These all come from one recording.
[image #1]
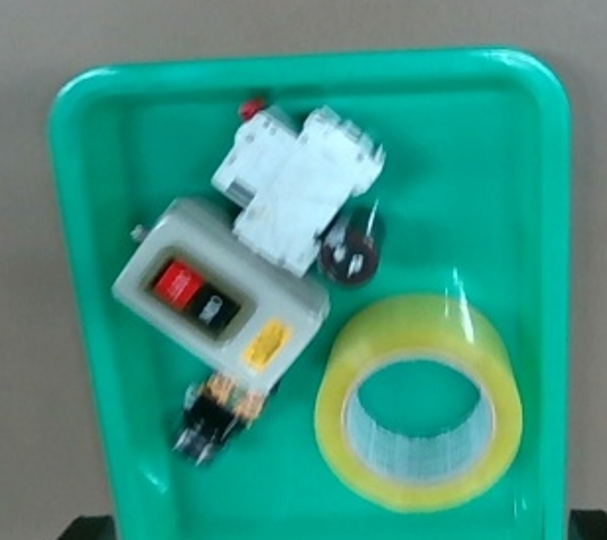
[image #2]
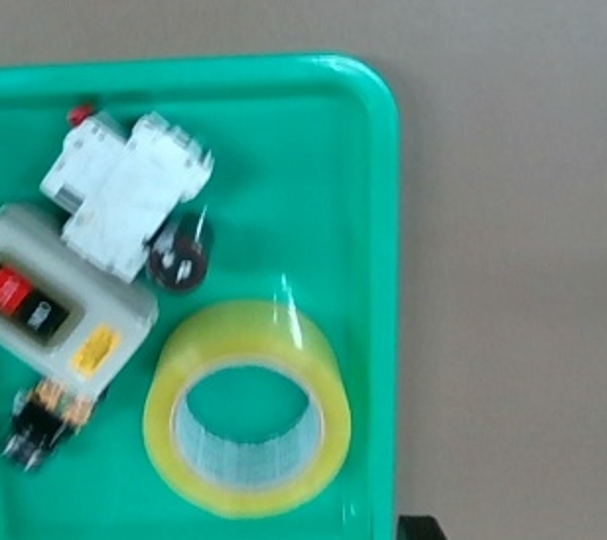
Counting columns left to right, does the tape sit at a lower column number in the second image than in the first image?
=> yes
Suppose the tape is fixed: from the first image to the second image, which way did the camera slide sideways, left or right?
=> right
